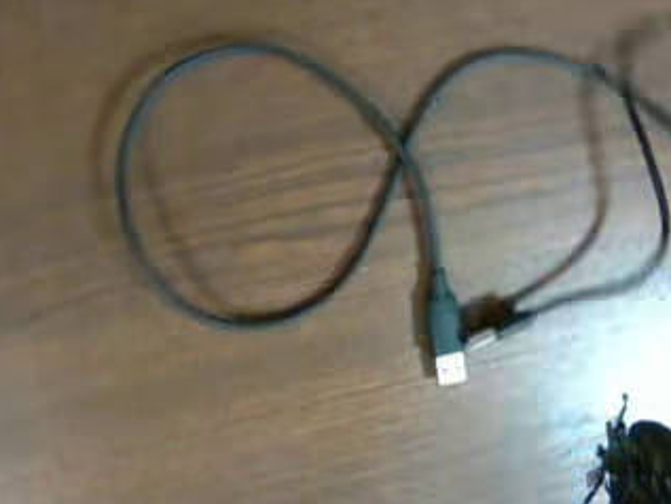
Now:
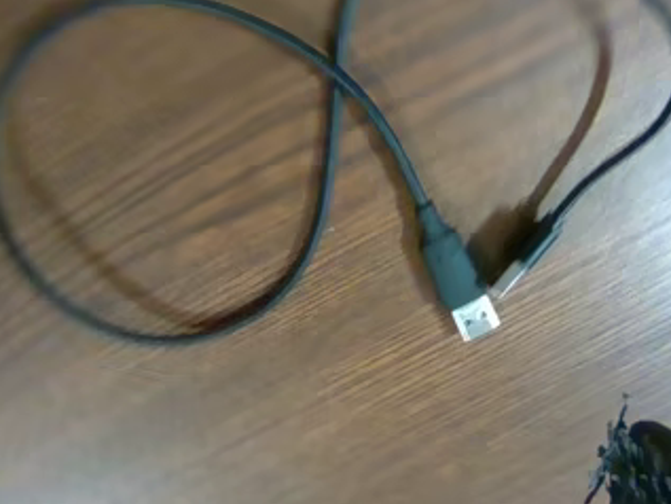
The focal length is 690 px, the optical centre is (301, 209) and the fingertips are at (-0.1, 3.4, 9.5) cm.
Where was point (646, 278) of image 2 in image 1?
[576, 374]
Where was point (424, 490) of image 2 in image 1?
[369, 501]
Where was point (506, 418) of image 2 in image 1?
[448, 456]
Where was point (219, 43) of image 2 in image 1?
[324, 105]
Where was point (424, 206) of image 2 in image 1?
[438, 271]
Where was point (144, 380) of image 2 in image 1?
[179, 350]
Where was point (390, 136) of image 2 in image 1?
[430, 213]
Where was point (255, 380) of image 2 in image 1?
[266, 373]
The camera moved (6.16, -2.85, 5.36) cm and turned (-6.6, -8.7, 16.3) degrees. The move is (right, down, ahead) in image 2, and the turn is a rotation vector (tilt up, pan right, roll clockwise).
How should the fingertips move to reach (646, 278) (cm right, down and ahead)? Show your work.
Match in image 1: (576, 374)
Lens distortion: small
Without the rotation = (576, 374) rotated by (6.6, 8.7, -16.3) degrees = (727, 199)
Shift in x = 727 - 646 = 81 px
Pixels from centre = 727 - 301 = 426 px
Depth = (focal length × move right - pixels from centre × move ahead) / shift = (690 × 6.16 - 426 × 5.36) / 81 = (4250.4 - 2283.36) / 81 = 1967.04 / 81 = 24.3 cm
Right of the camera ≈ 12.3 cm
Down from the camera ≈ 2.5 cm
Offset = (right, down, depth) - fingertips = (12.3, 2.5, 24.3) - (-0.1, 3.4, 9.5) = (12.4, -0.9, 14.8) cm
Is that point where the fingertips would close? no
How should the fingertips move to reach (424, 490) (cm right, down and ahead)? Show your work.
Match in image 1: (369, 501)
Lens distortion: small
Without the rotation = (369, 501) rotated by (6.6, 8.7, -16.3) degrees = (540, 376)
Shift in x = 540 - 424 = 116 px
Pixels from centre = 540 - 301 = 239 px
Depth = (focal length × move right - pixels from centre × move ahead) / shift = (690 × 6.16 - 239 × 5.36) / 116 = (4250.4 - 1281.04) / 116 = 2969.36 / 116 = 25.6 cm
Right of the camera = (x - centre x) × depth / focal length = (424 - 301) × 25.6 / 690 = 4.6 cm
Down from the camera = (y - centre y) × depth / focal length = (490 - 209) × 25.6 / 690 = 10.4 cm
Offset = (right, down, depth) - fingertips = (4.6, 10.4, 25.6) - (-0.1, 3.4, 9.5) = (4.7, 7.0, 16.1) cm
Is that point where the fingertips would close? no
